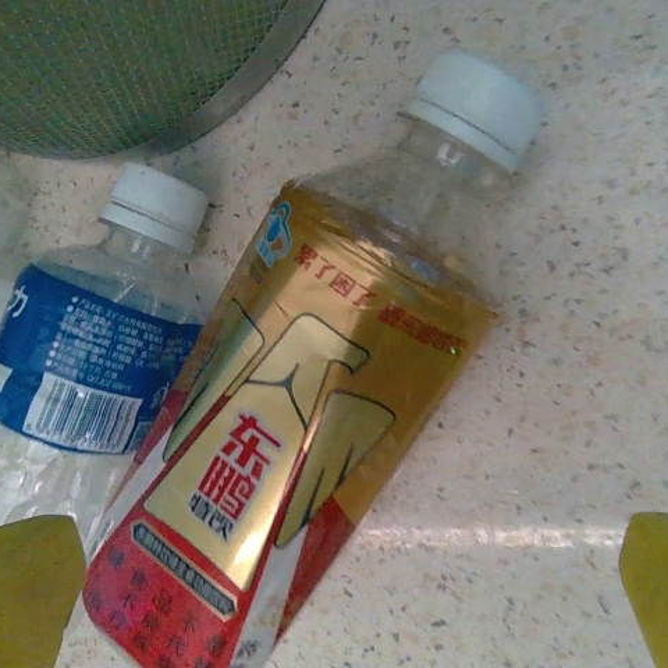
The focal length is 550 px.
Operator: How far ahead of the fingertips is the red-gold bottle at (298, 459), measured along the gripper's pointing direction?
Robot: Something like 31 mm.
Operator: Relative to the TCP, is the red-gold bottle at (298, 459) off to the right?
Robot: No
